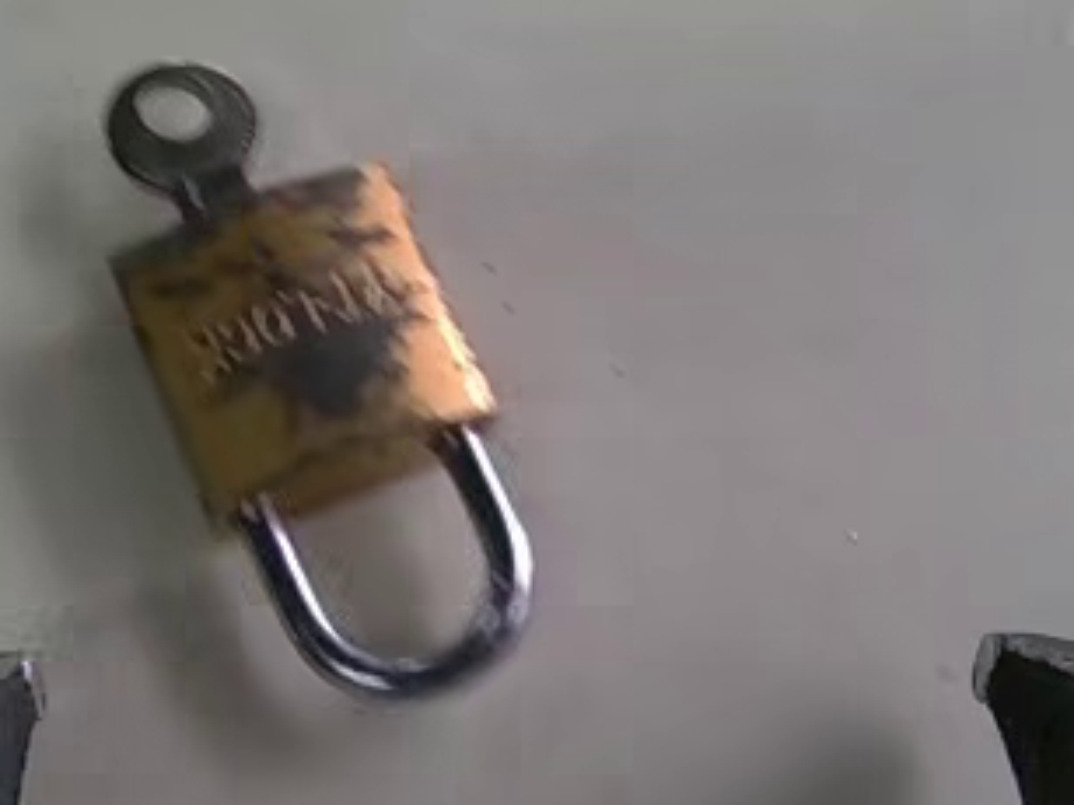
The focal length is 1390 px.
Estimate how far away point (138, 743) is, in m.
0.107
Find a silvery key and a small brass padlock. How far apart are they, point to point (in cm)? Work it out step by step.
Silvery key: pixel (183, 117), depth ≈ 11.6 cm
Small brass padlock: pixel (309, 344), depth ≈ 10.2 cm
Gap across the image ≈ 2.5 cm
Depth gap = 11.6 - 10.2 = 1.4 cm
Straight-line distance = sqrt(gap across the image^2 + depth gap^2) = sqrt(2.5^2 + 1.4^2) = 2.9 cm
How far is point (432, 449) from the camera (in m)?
0.105
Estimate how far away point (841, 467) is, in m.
0.116
